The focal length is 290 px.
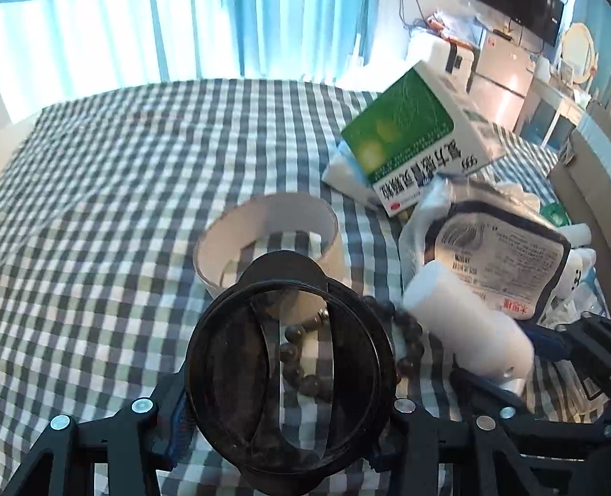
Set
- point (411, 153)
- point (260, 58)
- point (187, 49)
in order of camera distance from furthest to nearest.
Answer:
point (260, 58), point (187, 49), point (411, 153)

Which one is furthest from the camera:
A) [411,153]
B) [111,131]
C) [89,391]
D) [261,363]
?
[111,131]

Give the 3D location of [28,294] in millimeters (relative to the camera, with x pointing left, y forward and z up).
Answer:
(211, 147, -29)

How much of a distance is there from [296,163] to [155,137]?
155 mm

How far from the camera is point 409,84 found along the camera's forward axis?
157mm

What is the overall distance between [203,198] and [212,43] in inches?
69.13

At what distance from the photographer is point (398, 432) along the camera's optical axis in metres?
0.069

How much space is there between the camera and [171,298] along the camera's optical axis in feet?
0.538

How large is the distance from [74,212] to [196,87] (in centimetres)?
21.6

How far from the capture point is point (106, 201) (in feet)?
0.674

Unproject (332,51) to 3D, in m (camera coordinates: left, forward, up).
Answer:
(-0.213, 1.599, 1.291)

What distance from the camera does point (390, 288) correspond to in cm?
18.3

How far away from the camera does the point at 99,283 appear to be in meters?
0.162

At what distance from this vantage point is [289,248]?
0.194 m

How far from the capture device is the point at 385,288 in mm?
183

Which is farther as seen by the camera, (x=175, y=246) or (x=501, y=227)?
(x=175, y=246)

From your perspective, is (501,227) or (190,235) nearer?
(501,227)

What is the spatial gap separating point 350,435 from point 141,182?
0.797 feet

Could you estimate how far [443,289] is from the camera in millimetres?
149

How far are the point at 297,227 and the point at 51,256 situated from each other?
199 mm

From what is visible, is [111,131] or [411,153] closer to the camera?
[411,153]

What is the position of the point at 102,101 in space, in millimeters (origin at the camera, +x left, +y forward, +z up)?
(269, 296, 215)

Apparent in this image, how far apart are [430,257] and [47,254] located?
0.927 feet
